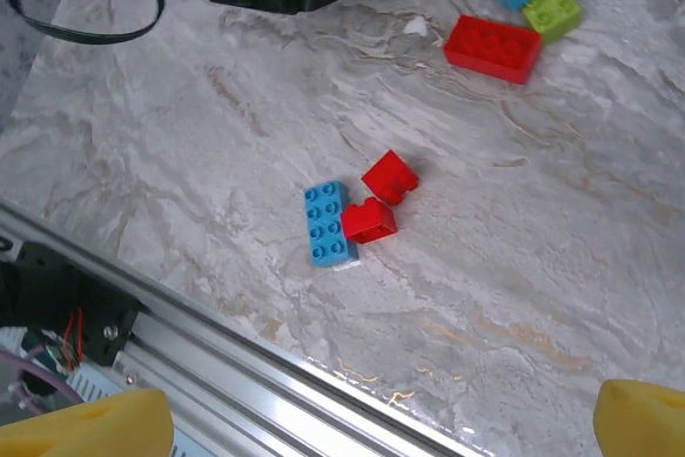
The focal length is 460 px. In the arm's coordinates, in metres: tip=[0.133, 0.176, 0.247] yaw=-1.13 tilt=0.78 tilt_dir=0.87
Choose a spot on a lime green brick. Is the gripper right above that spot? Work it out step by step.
Lime green brick: at (552, 12)
Where the gripper would land: (518, 365)
Error right in the picture ~ 0.050 m
Error up in the picture ~ 0.241 m
Picture right, in the arm's axes = (cos(yaw), sin(yaw)) = (cos(-1.13), sin(-1.13)) = (0.427, -0.904)
Picture up, in the arm's axes = (-sin(yaw), cos(yaw)) = (0.904, 0.427)
Move = error right * picture right + error up * picture up = 0.050 * (0.427, -0.904) + 0.241 * (0.904, 0.427) = (0.239, 0.058) m
Target = tip + move = (0.133, 0.176) + (0.239, 0.058) = (0.372, 0.234) m
Distance to move = sqrt(0.239**2 + 0.058**2) = 0.246 m
Lined up (within 0.02 m)? 0.246 >= 0.02, so no
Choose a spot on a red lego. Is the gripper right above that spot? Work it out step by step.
Red lego: at (502, 51)
Where the gripper would land: (518, 365)
Error right in the picture ~ 0.013 m (measured parallel to the ground, though from here the point appears left of the landing spot)
Error up in the picture ~ 0.217 m
Picture right, in the arm's axes = (cos(yaw), sin(yaw)) = (cos(-1.13), sin(-1.13)) = (0.427, -0.904)
Picture up, in the arm's axes = (-sin(yaw), cos(yaw)) = (0.904, 0.427)
Move = error right * picture right + error up * picture up = 0.013 * (0.427, -0.904) + 0.217 * (0.904, 0.427) = (0.202, 0.081) m
Target = tip + move = (0.133, 0.176) + (0.202, 0.081) = (0.335, 0.257) m
Distance to move = sqrt(0.202**2 + 0.081**2) = 0.218 m
Lined up (within 0.02 m)? 0.218 >= 0.02, so no
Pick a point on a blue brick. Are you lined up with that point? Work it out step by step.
Blue brick: at (333, 249)
Where the gripper would land: (518, 365)
Error right in the picture ~ -0.126 m
Error up in the picture ~ 0.087 m
Picture right, in the arm's axes = (cos(yaw), sin(yaw)) = (cos(-1.13), sin(-1.13)) = (0.427, -0.904)
Picture up, in the arm's axes = (-sin(yaw), cos(yaw)) = (0.904, 0.427)
Move = error right * picture right + error up * picture up = -0.126 * (0.427, -0.904) + 0.087 * (0.904, 0.427) = (0.025, 0.151) m
Target = tip + move = (0.133, 0.176) + (0.025, 0.151) = (0.158, 0.327) m
Distance to move = sqrt(0.025**2 + 0.151**2) = 0.153 m
Lined up (within 0.02 m)? 0.153 >= 0.02, so no
